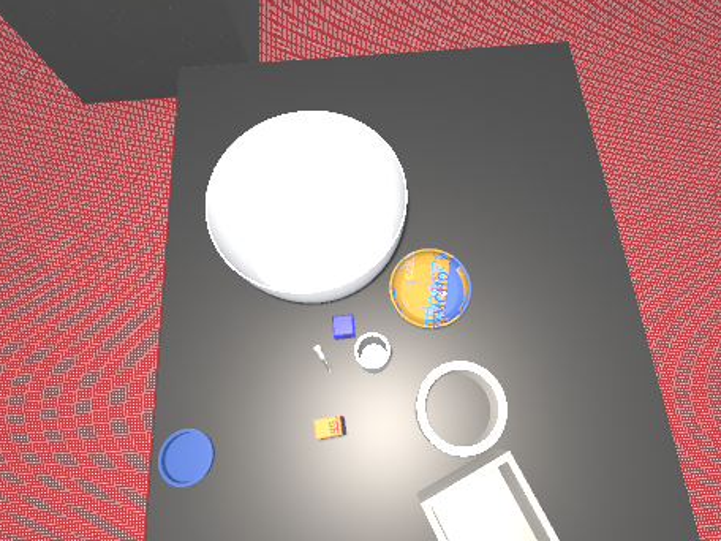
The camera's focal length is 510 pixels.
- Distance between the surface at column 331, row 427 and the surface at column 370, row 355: 10 centimetres
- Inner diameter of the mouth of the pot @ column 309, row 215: 21 centimetres
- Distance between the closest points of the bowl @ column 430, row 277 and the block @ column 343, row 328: 5 centimetres
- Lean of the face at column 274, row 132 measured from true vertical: 3°
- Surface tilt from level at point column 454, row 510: 0°
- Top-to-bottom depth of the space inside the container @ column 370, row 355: 5 centimetres
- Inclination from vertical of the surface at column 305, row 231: 90°
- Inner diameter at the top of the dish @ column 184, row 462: 5 centimetres
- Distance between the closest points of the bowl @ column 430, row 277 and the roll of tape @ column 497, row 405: 4 centimetres
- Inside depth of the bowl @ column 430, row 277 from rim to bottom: 2 centimetres
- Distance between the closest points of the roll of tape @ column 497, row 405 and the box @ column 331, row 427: 8 centimetres
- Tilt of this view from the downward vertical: 17°
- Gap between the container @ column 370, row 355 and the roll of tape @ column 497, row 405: 4 centimetres
